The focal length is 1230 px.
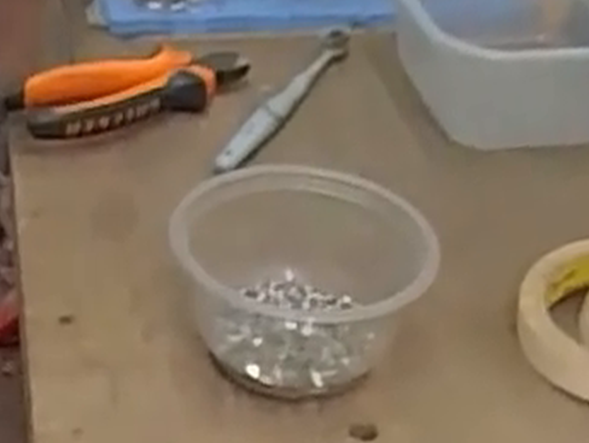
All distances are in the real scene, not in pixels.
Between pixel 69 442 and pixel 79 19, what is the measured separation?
1.337 feet

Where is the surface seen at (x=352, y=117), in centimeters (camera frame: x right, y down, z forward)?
(3.5, -6.3, 74.3)

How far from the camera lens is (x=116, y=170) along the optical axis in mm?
678

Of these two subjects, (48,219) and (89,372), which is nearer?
(89,372)

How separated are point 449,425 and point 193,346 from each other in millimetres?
119

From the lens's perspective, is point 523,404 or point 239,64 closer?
point 523,404

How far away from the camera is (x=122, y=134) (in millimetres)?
691

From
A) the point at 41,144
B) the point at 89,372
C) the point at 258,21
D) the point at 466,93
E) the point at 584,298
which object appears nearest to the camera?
the point at 89,372

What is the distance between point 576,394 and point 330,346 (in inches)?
4.47

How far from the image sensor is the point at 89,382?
1.777 ft

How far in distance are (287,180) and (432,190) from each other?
149 mm

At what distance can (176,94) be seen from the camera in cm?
71.8

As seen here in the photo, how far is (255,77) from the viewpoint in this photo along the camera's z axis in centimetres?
76.6

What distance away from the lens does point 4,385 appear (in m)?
1.562

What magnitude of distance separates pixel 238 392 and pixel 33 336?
9.9 cm

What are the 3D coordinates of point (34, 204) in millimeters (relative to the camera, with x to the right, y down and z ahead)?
(-134, -9, 632)

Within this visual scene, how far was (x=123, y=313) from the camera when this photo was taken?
58.4cm

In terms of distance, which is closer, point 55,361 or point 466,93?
point 55,361

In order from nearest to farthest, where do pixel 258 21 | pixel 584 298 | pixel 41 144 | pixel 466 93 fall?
pixel 584 298 < pixel 41 144 < pixel 466 93 < pixel 258 21

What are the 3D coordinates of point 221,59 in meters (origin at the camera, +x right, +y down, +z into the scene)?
(-0.046, -0.101, 0.762)

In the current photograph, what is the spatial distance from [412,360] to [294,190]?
0.096 m

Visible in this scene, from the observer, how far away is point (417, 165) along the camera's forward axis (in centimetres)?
71.3

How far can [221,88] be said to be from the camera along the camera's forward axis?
746 millimetres
